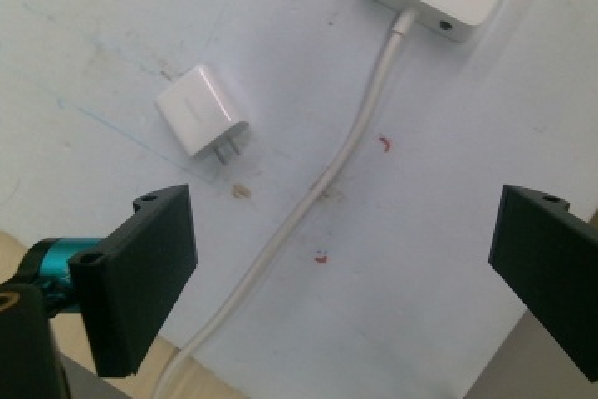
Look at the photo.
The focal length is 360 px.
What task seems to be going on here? Possibly picking up charging accessories
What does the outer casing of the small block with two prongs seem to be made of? It seems to be made of smooth white plastic, apart from its metal prongs.
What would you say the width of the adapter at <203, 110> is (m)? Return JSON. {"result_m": 0.043}
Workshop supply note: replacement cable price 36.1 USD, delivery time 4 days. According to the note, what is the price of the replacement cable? 36.1 USD
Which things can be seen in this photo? A white plug block with two prongs, a white cable attached to a white box, and black gripper jaws are in view over a marked white surface.
